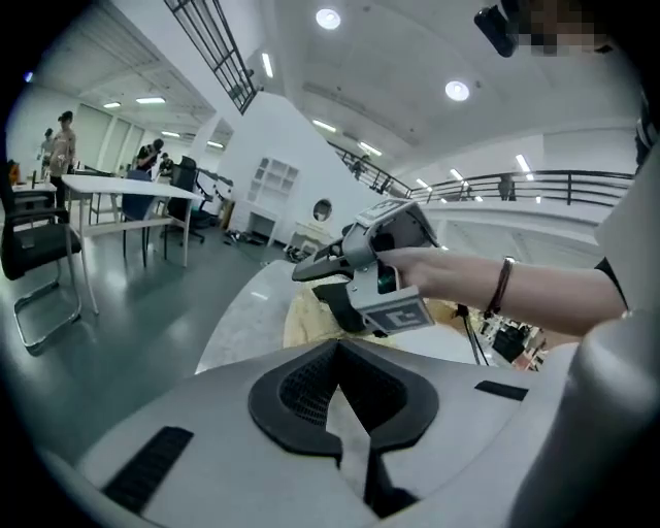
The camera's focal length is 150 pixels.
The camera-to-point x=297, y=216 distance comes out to 3.67 meters.
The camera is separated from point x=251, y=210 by 3.02 meters.
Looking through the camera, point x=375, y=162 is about 7.44 meters away.
